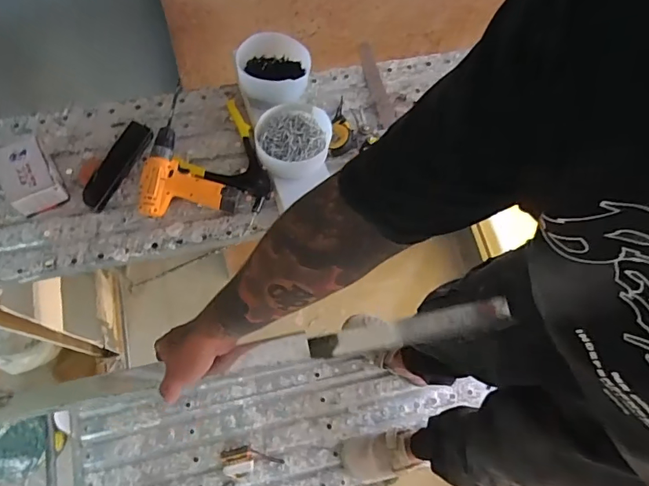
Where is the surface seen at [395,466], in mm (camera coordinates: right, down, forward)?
(173, 551, 1161)

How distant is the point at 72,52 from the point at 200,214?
75.4 centimetres

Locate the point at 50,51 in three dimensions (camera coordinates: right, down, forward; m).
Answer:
(-0.784, -0.551, 1.258)

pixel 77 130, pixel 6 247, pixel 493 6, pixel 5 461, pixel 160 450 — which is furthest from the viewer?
pixel 5 461

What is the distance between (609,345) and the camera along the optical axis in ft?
0.986

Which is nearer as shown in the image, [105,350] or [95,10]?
[95,10]

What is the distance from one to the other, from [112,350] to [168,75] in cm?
146.6

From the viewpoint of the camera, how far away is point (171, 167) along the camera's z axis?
92.3 cm

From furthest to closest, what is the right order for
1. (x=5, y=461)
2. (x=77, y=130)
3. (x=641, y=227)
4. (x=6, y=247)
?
1. (x=5, y=461)
2. (x=77, y=130)
3. (x=6, y=247)
4. (x=641, y=227)

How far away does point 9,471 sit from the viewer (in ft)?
6.196

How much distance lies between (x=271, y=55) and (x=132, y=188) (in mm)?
436

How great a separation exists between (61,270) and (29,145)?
0.871ft

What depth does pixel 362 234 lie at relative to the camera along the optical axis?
0.397 m

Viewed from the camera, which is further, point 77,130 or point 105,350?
point 105,350

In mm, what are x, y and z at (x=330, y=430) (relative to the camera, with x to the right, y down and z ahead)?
(14, 503, 1247)

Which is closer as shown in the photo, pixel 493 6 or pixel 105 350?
pixel 493 6

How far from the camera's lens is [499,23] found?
0.860 ft

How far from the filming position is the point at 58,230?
90.4 centimetres

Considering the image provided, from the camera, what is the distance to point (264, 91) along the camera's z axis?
0.983 metres

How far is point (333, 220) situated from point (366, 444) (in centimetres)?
96.0

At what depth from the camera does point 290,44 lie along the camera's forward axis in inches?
40.33

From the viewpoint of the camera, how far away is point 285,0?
119.4 centimetres

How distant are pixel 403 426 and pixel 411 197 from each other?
1.089 metres
